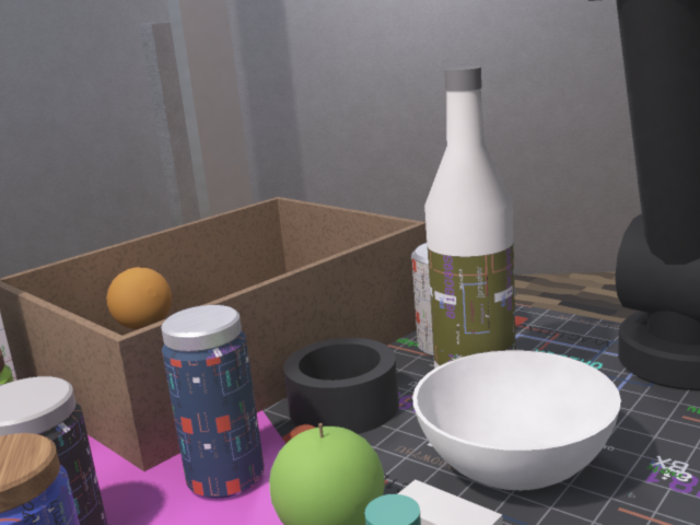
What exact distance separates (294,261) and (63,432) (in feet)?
1.805

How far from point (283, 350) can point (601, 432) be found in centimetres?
31.8

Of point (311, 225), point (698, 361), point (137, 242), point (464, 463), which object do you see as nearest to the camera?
point (464, 463)

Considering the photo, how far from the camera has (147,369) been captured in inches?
25.53

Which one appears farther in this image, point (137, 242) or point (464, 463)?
point (137, 242)

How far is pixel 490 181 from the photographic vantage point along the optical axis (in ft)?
2.132

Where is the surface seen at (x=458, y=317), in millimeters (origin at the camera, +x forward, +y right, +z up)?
(676, 94, -48)

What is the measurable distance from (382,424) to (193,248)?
1.243 feet

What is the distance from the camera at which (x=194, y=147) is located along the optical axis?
82.20 inches

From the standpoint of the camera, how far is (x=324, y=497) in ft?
1.695

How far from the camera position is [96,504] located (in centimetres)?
56.3

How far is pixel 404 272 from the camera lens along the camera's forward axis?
0.858 meters

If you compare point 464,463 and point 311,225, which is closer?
point 464,463

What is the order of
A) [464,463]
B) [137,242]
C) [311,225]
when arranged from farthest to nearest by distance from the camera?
[311,225]
[137,242]
[464,463]

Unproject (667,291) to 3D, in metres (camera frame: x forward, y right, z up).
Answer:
(0.700, 0.288, -0.026)

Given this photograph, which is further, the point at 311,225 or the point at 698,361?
the point at 311,225

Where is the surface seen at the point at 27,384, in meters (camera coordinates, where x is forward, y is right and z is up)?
(0.559, -0.226, -0.086)

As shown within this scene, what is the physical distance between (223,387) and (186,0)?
1.610 m

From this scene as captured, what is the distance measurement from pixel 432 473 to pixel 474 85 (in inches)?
12.36

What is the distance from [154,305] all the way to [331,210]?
0.829ft

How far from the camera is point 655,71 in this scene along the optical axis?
0.599 m

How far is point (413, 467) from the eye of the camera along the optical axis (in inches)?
24.87

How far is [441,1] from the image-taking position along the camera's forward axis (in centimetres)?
282.4
